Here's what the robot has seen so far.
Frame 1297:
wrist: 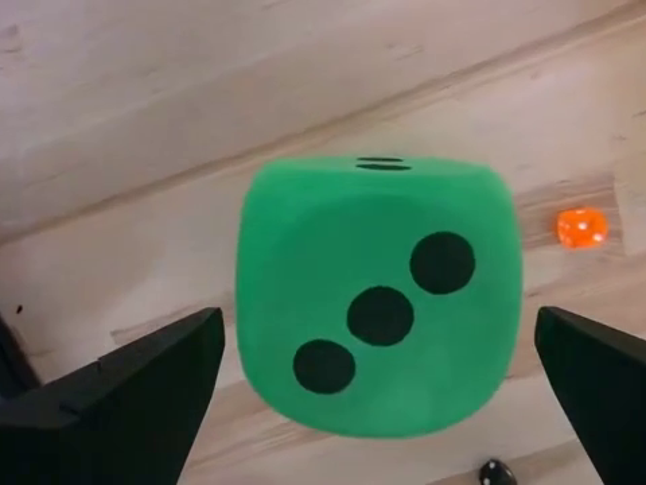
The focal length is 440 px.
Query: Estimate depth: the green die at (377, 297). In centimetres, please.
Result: 10.5 cm
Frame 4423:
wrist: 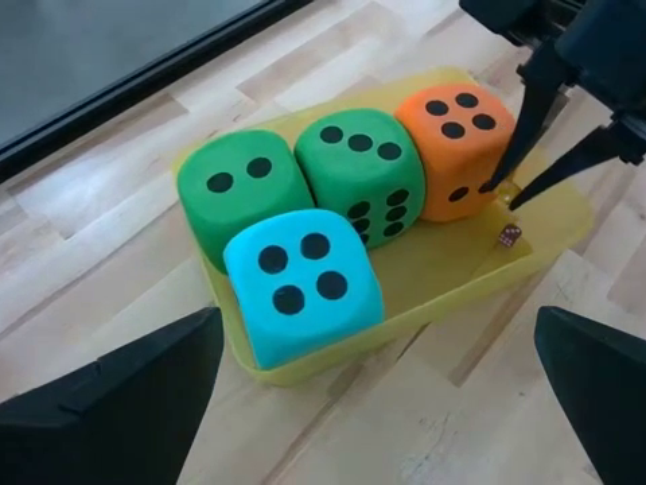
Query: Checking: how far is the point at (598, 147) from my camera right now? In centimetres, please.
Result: 23.1 cm
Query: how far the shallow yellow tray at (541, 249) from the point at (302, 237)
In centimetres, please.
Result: 20.0 cm
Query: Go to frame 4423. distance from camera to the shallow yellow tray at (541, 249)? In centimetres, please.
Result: 33.4 cm
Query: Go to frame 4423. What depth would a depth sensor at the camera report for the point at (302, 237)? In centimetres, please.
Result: 25.5 cm
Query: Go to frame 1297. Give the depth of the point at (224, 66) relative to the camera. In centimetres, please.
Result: 17.6 cm
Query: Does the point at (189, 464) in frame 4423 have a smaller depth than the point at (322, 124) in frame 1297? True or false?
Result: False
